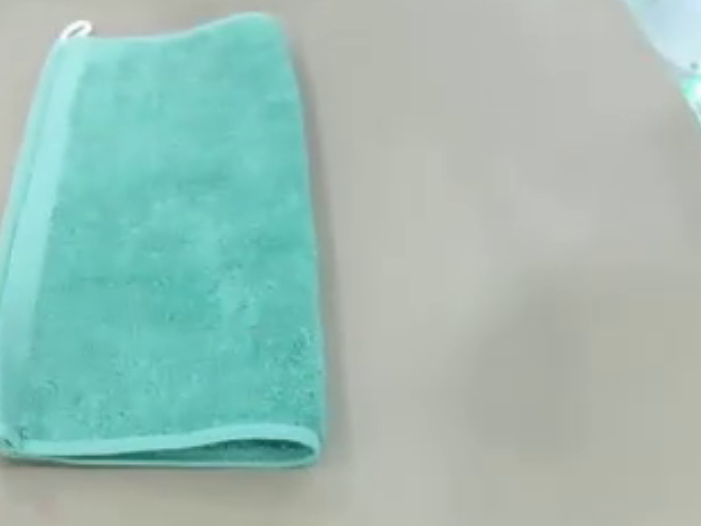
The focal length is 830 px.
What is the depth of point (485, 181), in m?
0.499
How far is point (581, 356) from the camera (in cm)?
42.7
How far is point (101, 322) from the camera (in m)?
0.415
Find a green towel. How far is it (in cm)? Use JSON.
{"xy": [151, 326], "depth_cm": 41.4}
